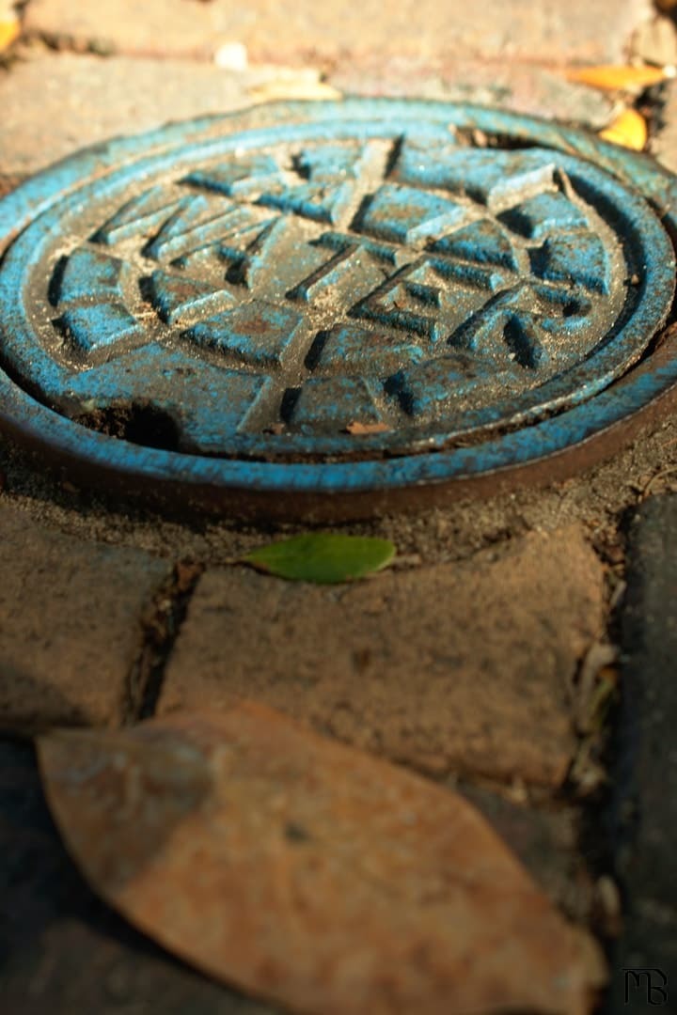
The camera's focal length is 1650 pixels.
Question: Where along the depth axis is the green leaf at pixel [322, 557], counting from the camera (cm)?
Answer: 42.7 centimetres.

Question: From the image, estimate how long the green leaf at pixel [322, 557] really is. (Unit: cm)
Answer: 3.9 centimetres.

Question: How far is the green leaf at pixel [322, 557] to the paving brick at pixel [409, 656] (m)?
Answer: 0.039 metres.

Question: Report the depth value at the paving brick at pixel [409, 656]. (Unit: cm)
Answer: 40.5 centimetres.

